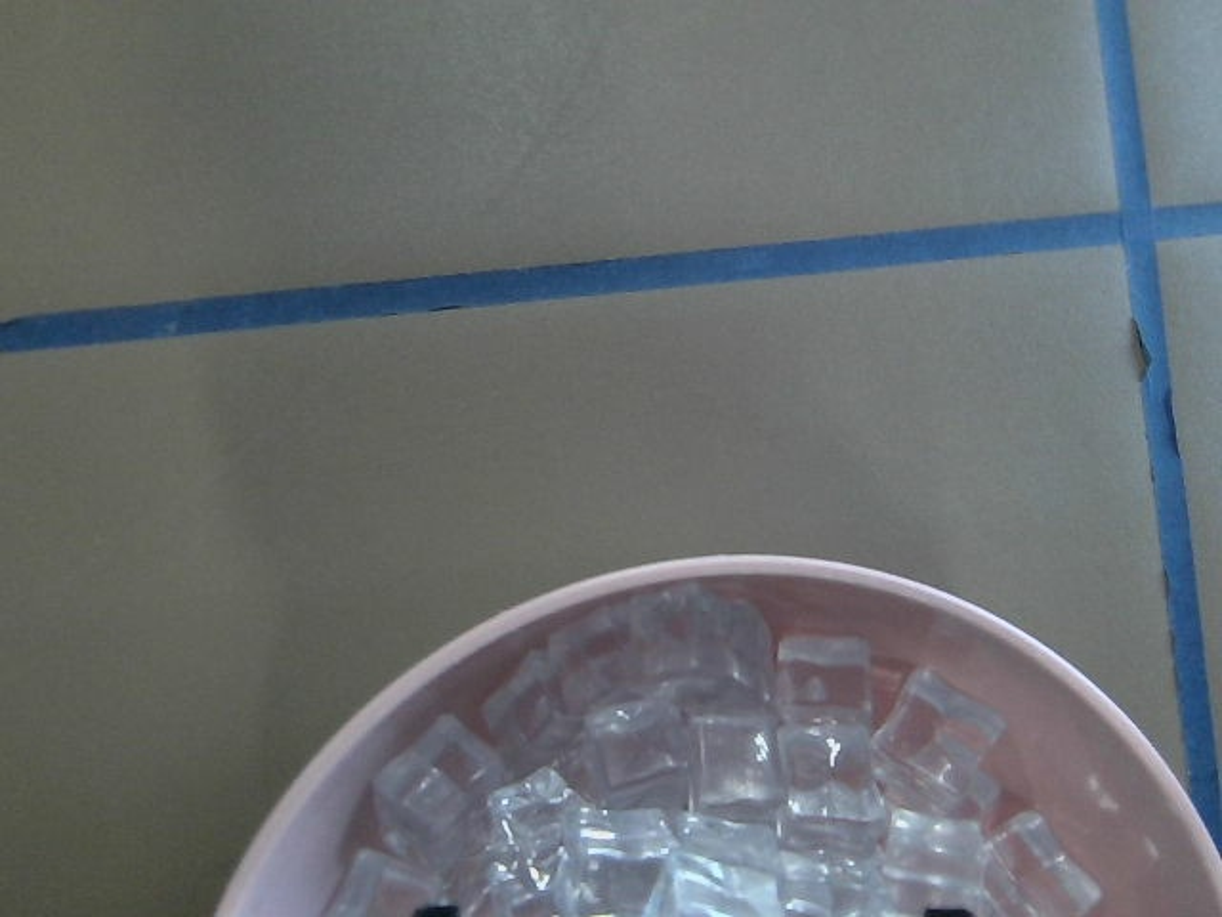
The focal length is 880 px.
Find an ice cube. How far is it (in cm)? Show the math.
Pixel: (821, 669)
Endpoints: (778, 677), (869, 681)
Span in pixels = √((869 − 778)² + (681 − 677)²) = 91 px
True span ≈ 2.2 cm
Distance from the camera = focal length × true span / span in pixels = 880 × 2.2 / 91 = 21.3 cm
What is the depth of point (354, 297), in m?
0.255
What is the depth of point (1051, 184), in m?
0.271
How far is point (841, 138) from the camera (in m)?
0.267
